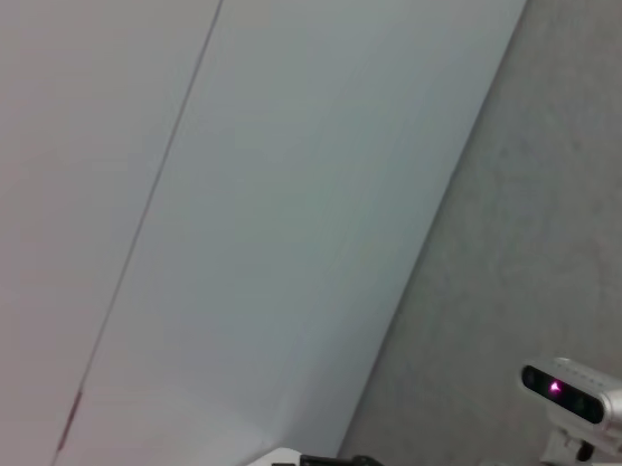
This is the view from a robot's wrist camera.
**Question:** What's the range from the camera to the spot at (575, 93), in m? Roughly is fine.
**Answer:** 1.05 m.

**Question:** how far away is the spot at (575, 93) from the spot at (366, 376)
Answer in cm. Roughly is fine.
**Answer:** 56 cm.

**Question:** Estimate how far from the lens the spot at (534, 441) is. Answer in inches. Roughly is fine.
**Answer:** 43 in.

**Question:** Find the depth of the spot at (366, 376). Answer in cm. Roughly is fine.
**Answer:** 117 cm.

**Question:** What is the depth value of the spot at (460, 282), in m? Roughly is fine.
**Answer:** 1.13 m.

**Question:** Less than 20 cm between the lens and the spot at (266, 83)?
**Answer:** No.

